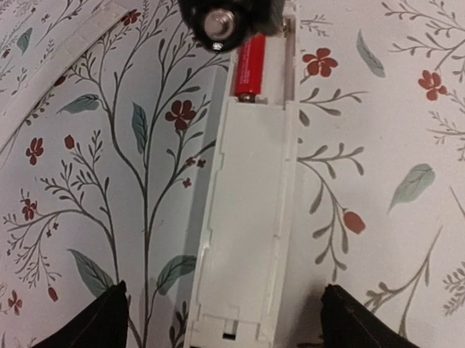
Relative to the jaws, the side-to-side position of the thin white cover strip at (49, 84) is 12 cm to the left.
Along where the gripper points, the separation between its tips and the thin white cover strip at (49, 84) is 10 cm.
